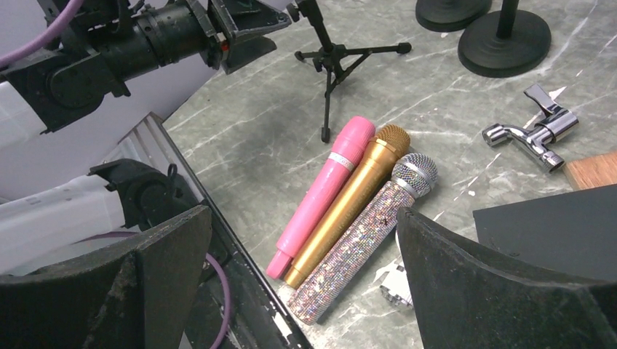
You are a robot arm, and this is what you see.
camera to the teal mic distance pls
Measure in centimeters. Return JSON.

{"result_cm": null}

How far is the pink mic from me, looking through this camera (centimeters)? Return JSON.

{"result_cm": 39.9}

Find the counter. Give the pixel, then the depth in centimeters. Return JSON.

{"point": [240, 138], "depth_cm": 53.7}

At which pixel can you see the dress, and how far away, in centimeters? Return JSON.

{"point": null, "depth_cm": null}

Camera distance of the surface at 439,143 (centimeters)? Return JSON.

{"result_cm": 40.6}

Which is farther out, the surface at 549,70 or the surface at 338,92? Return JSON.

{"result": "surface at 338,92"}

